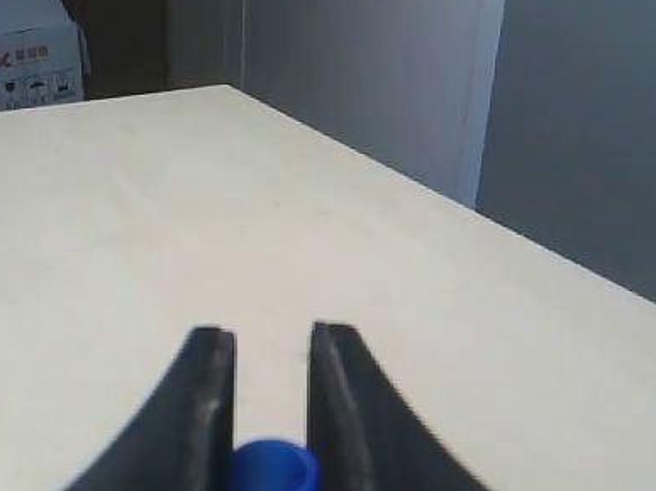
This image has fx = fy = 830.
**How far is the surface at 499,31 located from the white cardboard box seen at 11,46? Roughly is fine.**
about 79 centimeters

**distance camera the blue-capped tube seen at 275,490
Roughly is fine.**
about 10 centimeters

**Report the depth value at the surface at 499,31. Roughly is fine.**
about 93 centimeters

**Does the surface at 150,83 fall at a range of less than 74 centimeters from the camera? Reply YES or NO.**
NO

